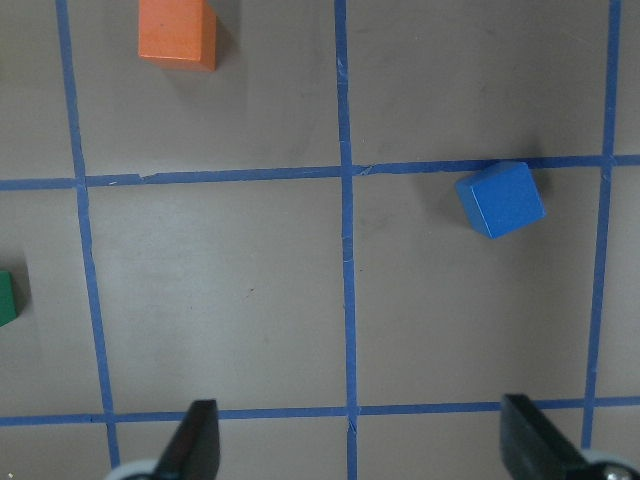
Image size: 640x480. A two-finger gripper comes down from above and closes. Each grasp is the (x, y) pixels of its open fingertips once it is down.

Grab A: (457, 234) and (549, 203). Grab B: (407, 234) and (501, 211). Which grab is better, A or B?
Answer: A

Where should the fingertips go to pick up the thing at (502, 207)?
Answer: [[483, 152], [509, 241]]

